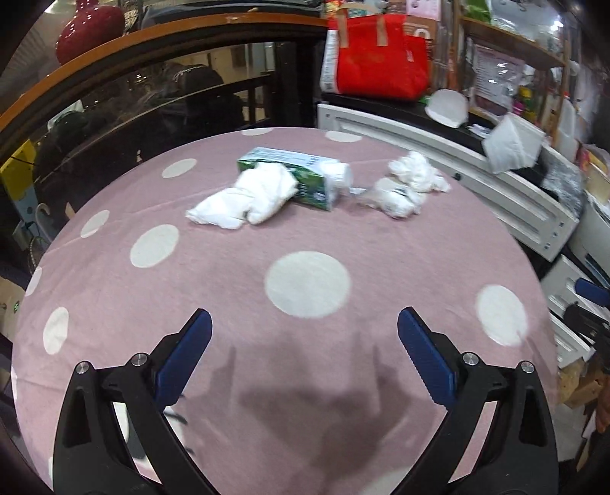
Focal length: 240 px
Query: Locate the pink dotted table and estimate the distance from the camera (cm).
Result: (305, 244), 22.6 cm
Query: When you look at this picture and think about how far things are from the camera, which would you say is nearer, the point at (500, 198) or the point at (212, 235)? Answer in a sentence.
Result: I'd say the point at (212, 235).
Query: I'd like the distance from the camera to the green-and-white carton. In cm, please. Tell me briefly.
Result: Looks like 23.5 cm.
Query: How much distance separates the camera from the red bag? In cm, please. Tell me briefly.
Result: Looks like 44.6 cm.
